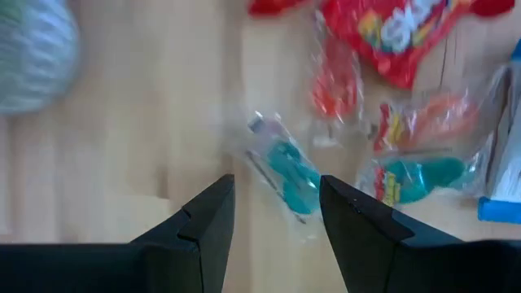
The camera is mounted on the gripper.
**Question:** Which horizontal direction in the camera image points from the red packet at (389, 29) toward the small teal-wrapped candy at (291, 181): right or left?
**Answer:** Left.

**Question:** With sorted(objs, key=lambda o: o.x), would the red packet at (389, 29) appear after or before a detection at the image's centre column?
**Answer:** After.

